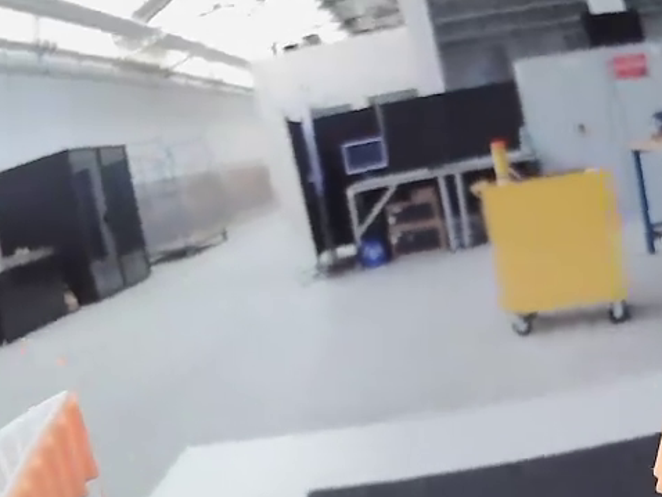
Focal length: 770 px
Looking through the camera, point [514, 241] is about 12 feet away.
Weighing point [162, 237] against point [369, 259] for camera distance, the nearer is point [369, 259].
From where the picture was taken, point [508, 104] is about 22 feet away.
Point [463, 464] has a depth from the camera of 3 feet.
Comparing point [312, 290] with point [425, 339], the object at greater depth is point [312, 290].
